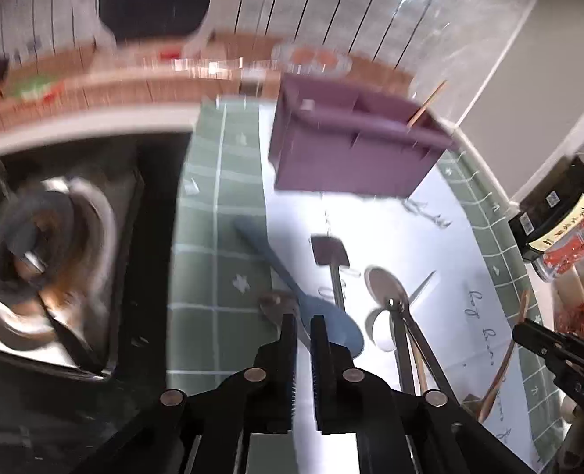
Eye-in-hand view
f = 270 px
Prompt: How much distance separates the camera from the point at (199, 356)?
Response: 17.0 cm

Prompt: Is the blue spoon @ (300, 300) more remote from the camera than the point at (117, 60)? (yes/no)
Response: No

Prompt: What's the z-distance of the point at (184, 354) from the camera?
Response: 16.7 cm

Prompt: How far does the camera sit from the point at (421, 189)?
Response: 35.2 cm

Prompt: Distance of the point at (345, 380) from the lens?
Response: 7.3 cm

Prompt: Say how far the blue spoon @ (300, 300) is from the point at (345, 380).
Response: 14.7 cm

